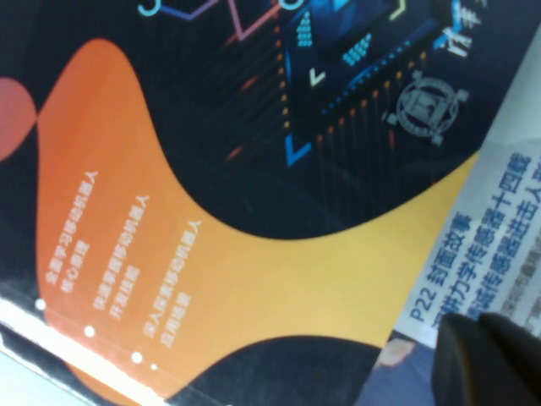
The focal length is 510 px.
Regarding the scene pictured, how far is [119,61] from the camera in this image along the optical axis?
143mm

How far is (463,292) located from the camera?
13.5 cm

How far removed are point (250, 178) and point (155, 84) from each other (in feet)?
0.121

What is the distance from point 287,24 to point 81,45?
0.194 feet

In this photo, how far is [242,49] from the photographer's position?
5.33 inches

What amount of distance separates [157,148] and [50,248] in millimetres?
45

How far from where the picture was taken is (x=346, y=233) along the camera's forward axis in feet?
0.443

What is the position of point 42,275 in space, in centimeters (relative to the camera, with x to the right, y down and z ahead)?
(-6.7, 1.8, 15.4)

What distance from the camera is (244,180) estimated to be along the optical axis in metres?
0.139

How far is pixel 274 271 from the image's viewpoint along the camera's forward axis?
140 millimetres

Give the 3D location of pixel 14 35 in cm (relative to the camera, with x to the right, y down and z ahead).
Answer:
(-7.3, -5.2, 15.0)

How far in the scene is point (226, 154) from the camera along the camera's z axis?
5.48 inches

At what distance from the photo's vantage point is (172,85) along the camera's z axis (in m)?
0.141

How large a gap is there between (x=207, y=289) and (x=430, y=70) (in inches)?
3.22

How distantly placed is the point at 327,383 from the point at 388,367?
0.67 inches

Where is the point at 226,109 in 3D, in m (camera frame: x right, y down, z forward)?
(-0.011, -0.028, 0.138)

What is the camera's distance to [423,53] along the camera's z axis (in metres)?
0.126
